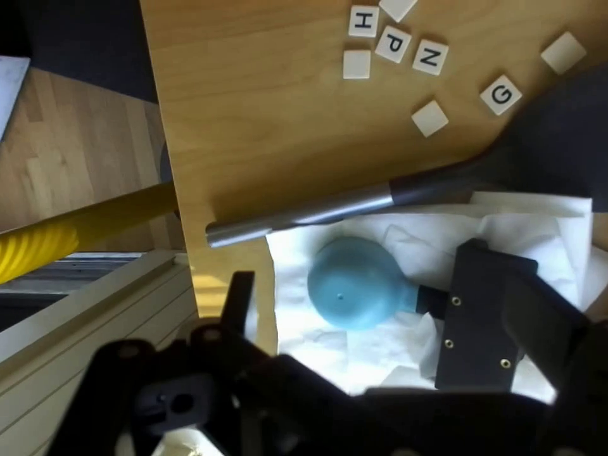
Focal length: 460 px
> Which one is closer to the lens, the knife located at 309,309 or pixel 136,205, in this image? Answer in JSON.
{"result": null}
